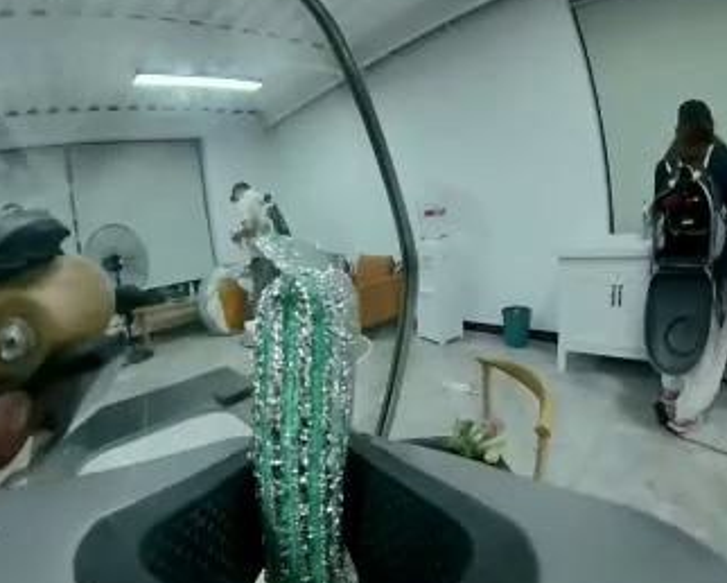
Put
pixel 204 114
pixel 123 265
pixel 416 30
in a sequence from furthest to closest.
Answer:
pixel 204 114 → pixel 123 265 → pixel 416 30

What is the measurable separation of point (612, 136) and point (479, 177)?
3.543 feet

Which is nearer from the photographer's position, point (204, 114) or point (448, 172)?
point (448, 172)

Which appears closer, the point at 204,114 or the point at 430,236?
the point at 430,236

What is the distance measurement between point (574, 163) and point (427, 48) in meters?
1.681

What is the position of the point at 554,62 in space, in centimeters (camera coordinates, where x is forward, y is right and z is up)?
(211.0, 148.4, 167.3)

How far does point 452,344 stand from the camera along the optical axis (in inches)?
113.58

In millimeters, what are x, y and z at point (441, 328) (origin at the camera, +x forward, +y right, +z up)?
(2903, 664, -319)

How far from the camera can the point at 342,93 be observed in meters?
3.528

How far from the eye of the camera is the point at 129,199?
11.767 ft

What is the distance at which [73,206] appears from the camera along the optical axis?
311.4cm

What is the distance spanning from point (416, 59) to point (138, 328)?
4061 millimetres

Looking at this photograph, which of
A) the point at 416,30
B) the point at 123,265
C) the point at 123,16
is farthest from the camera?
the point at 123,265

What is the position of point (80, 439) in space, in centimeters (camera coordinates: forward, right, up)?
(50.1, -53.6, -30.0)

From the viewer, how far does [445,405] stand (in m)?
1.977

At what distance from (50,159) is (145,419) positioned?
429.4cm

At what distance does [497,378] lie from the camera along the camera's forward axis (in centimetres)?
220.7

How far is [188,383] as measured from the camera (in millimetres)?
747

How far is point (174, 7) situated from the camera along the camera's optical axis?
5.924ft

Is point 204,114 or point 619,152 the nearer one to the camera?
point 619,152

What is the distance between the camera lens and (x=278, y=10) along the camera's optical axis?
7.168 ft

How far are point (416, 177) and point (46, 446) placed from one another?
3345 mm

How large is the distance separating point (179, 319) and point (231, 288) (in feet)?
2.456
